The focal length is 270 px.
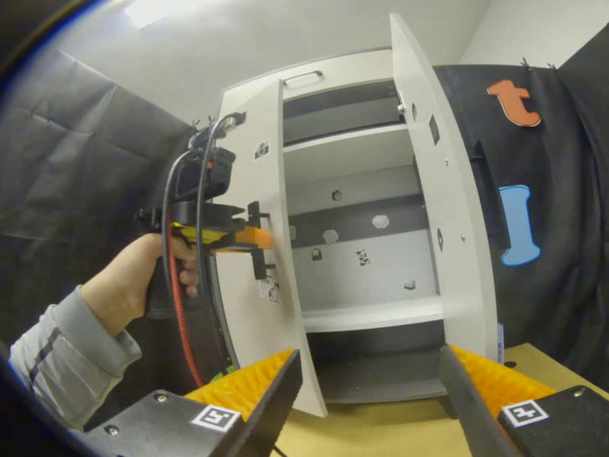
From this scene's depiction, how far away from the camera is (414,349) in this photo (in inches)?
27.34

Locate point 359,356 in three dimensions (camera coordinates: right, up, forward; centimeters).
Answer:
(15.6, -46.9, 73.5)

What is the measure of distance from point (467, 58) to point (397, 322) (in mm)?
2088

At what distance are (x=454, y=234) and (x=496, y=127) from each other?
695 mm

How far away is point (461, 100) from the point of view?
69.2 cm

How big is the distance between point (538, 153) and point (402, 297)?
712 millimetres

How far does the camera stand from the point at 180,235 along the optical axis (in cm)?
26.6

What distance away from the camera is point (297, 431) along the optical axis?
1.499 feet

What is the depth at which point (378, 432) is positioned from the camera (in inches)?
15.46

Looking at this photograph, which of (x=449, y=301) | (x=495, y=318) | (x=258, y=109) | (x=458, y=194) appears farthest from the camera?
(x=258, y=109)

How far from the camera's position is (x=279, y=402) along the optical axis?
0.098 metres

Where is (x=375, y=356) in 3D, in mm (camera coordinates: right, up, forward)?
(204, -460, 708)

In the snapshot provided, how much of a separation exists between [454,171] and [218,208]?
248mm

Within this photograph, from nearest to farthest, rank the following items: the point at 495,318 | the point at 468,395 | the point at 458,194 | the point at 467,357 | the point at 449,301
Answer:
the point at 468,395
the point at 467,357
the point at 495,318
the point at 458,194
the point at 449,301

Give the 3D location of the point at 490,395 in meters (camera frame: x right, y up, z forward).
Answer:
(0.072, -0.080, 0.066)

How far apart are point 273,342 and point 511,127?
38.20 inches

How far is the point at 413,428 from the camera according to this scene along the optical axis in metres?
0.374

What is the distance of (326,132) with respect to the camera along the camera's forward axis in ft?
2.468

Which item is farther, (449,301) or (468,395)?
(449,301)

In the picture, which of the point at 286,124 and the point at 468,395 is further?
the point at 286,124

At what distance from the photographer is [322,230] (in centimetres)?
78.0

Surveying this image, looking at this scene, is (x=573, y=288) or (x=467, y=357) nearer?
(x=467, y=357)

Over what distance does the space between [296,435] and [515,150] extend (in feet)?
3.697
